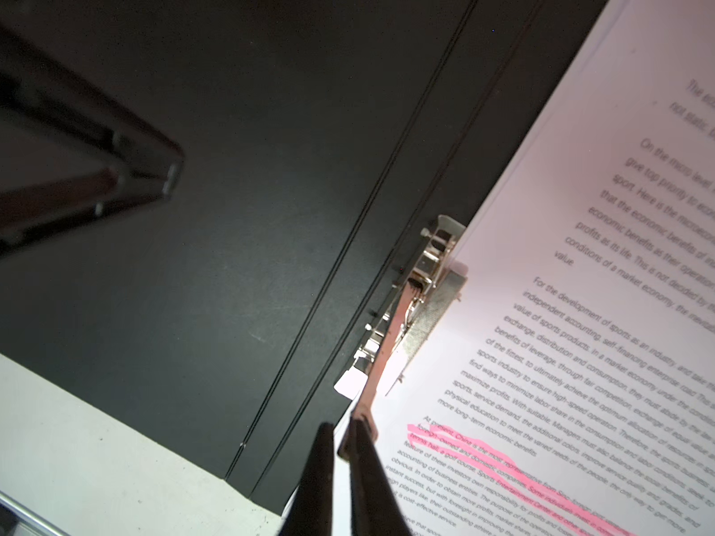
> For this photo, is the spot at pixel (x=479, y=501) or the spot at pixel (x=514, y=183) closer to the camera?
[A] the spot at pixel (x=514, y=183)
[B] the spot at pixel (x=479, y=501)
[A]
> For this photo, is the spot at pixel (x=179, y=240) or the spot at pixel (x=394, y=453) closer to the camera?
[A] the spot at pixel (x=394, y=453)
[B] the spot at pixel (x=179, y=240)
[B]
> depth from camera for the metal clip seen at (x=429, y=282)
[A] 0.287 m
[B] 0.141 m
[B]
> What's the distance from my viewpoint to the spot at pixel (x=573, y=326)?
[A] 0.235 m
[B] 0.142 m
[B]
> The spot at pixel (x=196, y=193) — depth?
[A] 0.137 m
[B] 0.032 m
[C] 0.284 m
[D] 0.066 m
[A]
